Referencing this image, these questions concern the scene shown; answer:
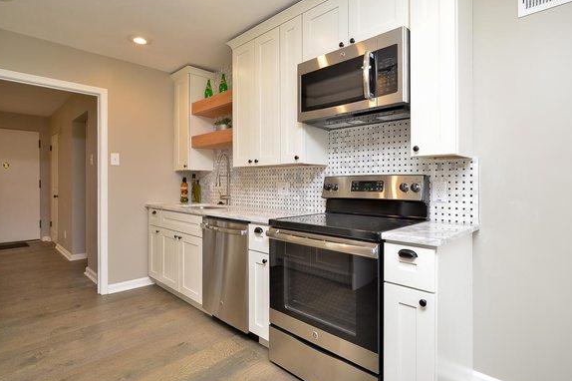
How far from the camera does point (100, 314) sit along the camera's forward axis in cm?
274

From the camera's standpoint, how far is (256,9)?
7.84 ft

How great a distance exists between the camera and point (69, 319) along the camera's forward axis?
2639 millimetres

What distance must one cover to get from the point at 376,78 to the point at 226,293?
72.0 inches

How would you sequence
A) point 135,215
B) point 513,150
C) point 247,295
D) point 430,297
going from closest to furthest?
point 430,297 → point 513,150 → point 247,295 → point 135,215

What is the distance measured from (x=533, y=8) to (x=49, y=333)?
146 inches

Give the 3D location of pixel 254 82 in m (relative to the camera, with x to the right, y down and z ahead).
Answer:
(-0.26, -0.90, 2.60)

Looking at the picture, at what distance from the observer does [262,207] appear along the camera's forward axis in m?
3.00

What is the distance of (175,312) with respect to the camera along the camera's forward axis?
277cm

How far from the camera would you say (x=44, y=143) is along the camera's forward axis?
20.1 feet

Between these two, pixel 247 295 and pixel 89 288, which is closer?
pixel 247 295

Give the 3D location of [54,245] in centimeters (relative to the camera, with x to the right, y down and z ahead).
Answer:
(-414, 99, 563)

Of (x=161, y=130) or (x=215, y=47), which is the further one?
(x=161, y=130)

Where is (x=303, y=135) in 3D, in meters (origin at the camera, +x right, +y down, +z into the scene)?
(0.13, -0.40, 2.25)

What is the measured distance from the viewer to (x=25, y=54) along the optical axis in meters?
2.80

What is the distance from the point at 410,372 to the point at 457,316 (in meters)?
0.39

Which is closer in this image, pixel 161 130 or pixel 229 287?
pixel 229 287

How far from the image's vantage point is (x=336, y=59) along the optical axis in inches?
77.0

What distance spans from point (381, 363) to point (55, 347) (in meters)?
2.19

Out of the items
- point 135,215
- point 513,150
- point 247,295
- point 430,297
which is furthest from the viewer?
point 135,215

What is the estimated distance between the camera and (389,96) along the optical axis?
5.62 feet

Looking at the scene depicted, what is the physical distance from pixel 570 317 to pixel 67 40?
13.7ft

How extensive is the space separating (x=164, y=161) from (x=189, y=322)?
195 centimetres
